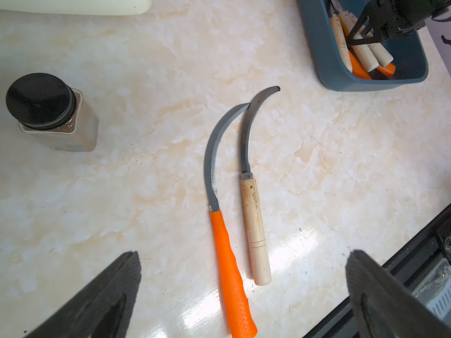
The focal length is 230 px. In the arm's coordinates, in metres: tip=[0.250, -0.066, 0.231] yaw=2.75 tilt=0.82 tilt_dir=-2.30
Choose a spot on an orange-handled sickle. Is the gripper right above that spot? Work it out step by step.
Orange-handled sickle: at (239, 317)
Where the gripper would land: (183, 228)
Error right in the picture ≈ 0.070 m
Error up in the picture ≈ -0.093 m
Picture right, in the arm's axes = (cos(yaw), sin(yaw)) = (cos(2.75), sin(2.75)) = (-0.924, 0.382)
Picture up, in the arm's axes = (-sin(yaw), cos(yaw)) = (-0.382, -0.924)
Move = error right × picture right + error up × picture up = 0.070 × (-0.924, 0.382) + (-0.093) × (-0.382, -0.924) = (-0.029, 0.113) m
New position = tip + move = (0.250, -0.066) + (-0.029, 0.113) = (0.221, 0.047) m
Distance to move = √((-0.029)² + 0.113²) = 0.117 m
Lined up (within 0.02 m)? 0.117 ≥ 0.02, so no
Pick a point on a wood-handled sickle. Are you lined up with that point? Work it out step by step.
Wood-handled sickle: at (259, 261)
Where the gripper would land: (183, 228)
Error right in the picture ≈ 0.097 m
Error up in the picture ≈ -0.039 m
Picture right, in the arm's axes = (cos(yaw), sin(yaw)) = (cos(2.75), sin(2.75)) = (-0.924, 0.382)
Picture up, in the arm's axes = (-sin(yaw), cos(yaw)) = (-0.382, -0.924)
Move = error right × picture right + error up × picture up = 0.097 × (-0.924, 0.382) + (-0.039) × (-0.382, -0.924) = (-0.075, 0.073) m
New position = tip + move = (0.250, -0.066) + (-0.075, 0.073) = (0.175, 0.007) m
Distance to move = √((-0.075)² + 0.073²) = 0.105 m
Lined up (within 0.02 m)? 0.105 ≥ 0.02, so no
